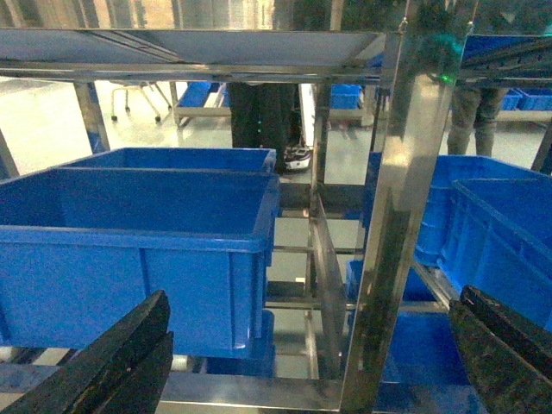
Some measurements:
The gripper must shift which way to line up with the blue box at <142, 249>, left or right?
left

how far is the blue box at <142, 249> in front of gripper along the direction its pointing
9.3 inches

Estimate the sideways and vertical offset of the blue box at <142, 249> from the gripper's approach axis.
left 6.4 inches and down 6.2 inches

